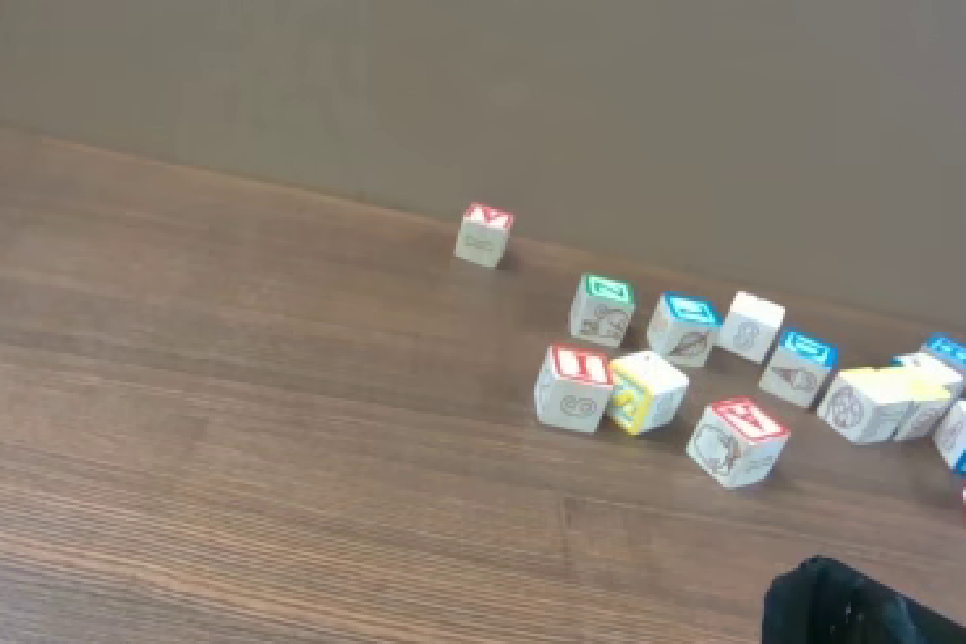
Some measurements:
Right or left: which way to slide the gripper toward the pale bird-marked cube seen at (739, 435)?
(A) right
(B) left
(A)
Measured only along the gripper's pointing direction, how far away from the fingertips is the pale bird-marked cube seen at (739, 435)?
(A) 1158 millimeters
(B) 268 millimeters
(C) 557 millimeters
(B)
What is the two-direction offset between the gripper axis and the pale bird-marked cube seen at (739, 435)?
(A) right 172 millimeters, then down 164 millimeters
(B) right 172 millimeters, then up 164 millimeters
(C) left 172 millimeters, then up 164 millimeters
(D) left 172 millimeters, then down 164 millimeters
(A)
